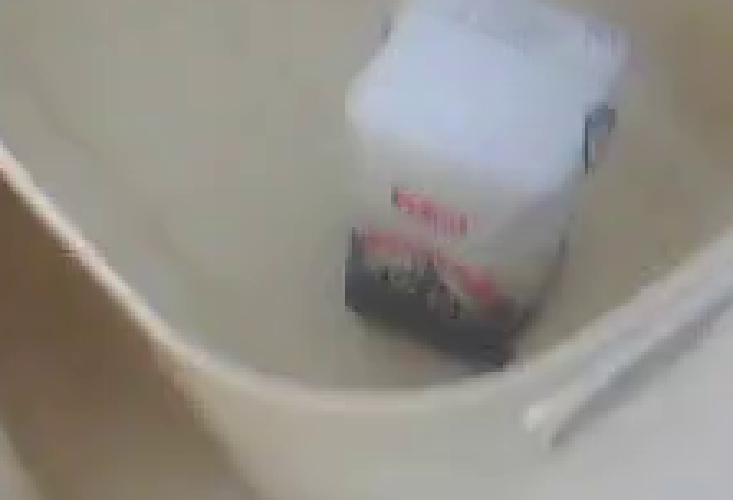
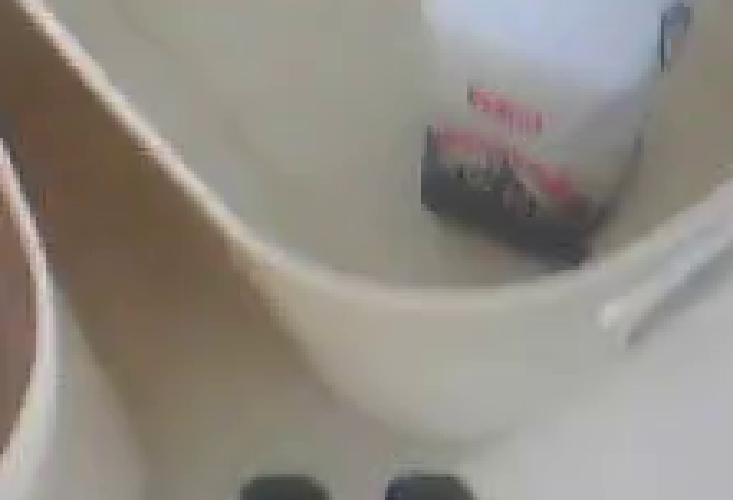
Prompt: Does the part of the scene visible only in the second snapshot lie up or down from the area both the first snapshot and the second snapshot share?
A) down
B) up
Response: A

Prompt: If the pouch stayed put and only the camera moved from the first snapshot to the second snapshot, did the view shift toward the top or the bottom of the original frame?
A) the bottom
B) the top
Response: A

